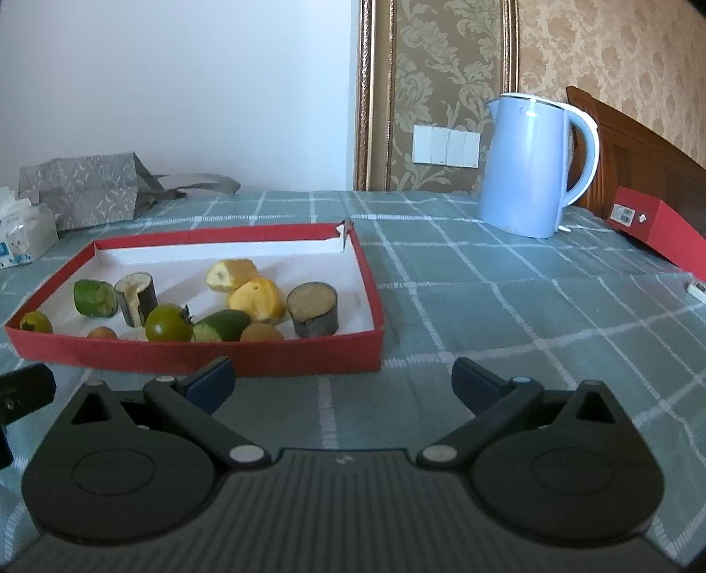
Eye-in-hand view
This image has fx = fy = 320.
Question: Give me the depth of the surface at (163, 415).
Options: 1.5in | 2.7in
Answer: 2.7in

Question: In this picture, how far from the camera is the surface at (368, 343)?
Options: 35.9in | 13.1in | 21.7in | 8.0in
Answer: 8.0in

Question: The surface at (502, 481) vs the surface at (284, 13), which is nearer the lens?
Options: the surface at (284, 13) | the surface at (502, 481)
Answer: the surface at (502, 481)

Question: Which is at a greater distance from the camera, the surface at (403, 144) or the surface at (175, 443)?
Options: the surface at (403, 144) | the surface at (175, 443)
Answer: the surface at (403, 144)

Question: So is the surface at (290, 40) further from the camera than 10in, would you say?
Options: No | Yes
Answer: Yes

